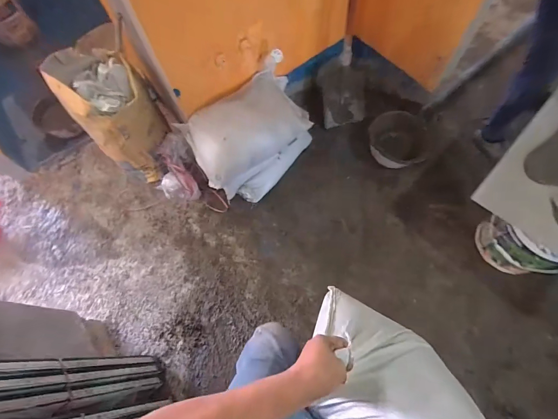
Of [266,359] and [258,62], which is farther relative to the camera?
[258,62]

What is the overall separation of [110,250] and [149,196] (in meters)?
0.31

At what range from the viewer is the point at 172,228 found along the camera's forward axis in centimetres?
143.5

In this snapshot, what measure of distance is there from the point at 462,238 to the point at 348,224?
556mm

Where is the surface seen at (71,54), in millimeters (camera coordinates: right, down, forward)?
(-777, -579, 1131)

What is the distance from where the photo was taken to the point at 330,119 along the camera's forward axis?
1.57 m

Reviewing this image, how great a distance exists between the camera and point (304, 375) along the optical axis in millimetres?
385

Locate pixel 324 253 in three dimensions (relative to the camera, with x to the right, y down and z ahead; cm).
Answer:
(20.0, 19.6, 134.4)

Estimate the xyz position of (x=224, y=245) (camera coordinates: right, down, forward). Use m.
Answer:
(-0.248, 0.164, 1.382)

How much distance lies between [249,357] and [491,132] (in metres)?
1.48

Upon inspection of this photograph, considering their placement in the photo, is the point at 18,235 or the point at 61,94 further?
the point at 18,235

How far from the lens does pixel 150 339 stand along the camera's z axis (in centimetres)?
122.7

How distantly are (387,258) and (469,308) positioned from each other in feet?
1.22

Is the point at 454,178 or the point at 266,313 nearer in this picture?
the point at 266,313

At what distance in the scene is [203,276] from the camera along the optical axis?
1348 mm

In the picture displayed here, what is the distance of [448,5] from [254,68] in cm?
77.0

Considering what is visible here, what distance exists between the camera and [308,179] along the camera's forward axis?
1.50 m

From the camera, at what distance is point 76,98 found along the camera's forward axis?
103.2cm

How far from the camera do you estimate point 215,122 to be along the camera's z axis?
1.20 metres

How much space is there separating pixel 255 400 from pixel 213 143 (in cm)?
103.4

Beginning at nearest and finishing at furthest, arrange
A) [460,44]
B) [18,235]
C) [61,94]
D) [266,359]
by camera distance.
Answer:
[266,359]
[61,94]
[460,44]
[18,235]

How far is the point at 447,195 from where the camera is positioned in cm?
147.7

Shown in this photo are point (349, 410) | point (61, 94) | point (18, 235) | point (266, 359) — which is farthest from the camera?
point (18, 235)
